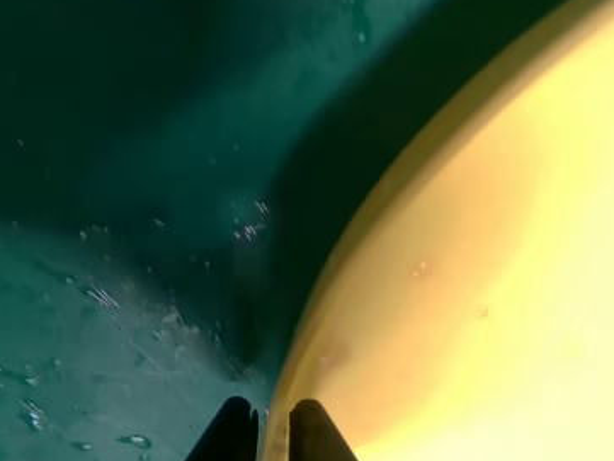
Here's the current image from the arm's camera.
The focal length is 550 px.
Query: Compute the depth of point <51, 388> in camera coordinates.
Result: 9.7 centimetres
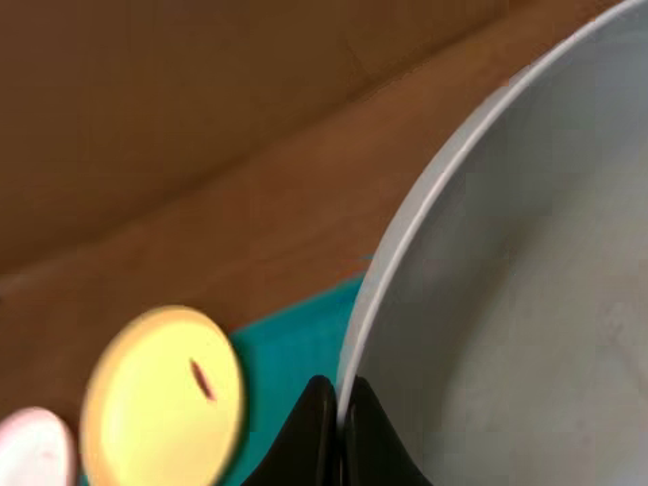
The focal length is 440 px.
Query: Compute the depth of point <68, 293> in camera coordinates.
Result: 61.8 centimetres
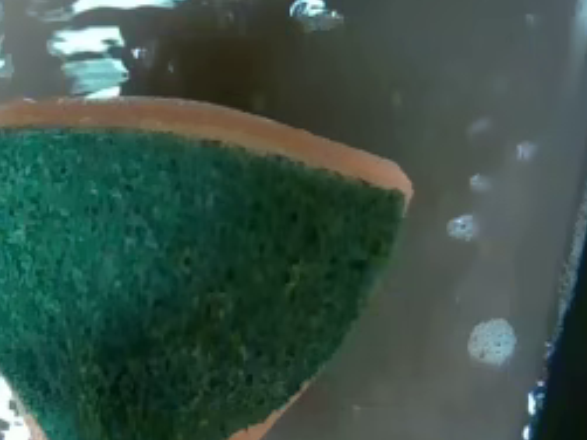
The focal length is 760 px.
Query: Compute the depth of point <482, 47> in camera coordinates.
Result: 16.5 centimetres
